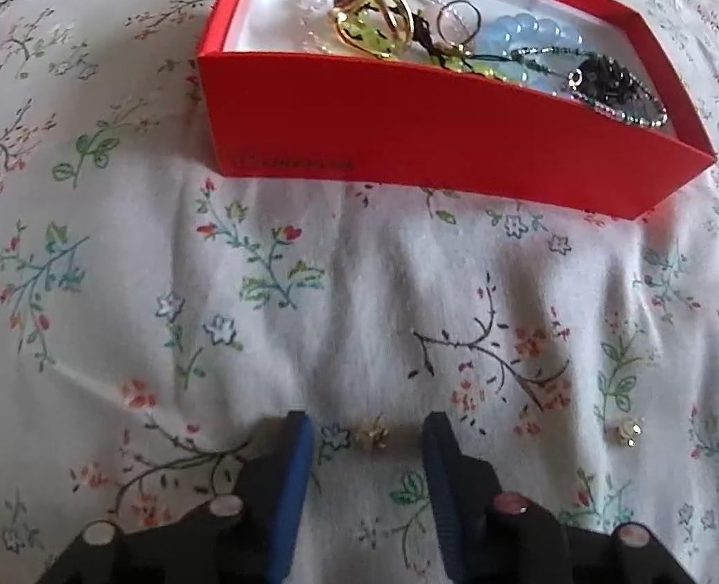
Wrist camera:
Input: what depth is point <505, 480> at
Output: Its depth is about 4.7 inches.
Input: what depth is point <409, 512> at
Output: Its depth is about 4.5 inches.
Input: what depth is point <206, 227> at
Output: Its depth is about 5.1 inches.
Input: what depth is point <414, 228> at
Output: Its depth is about 5.6 inches.
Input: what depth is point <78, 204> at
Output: Its depth is about 4.9 inches.
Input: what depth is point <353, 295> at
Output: Its depth is about 5.2 inches.
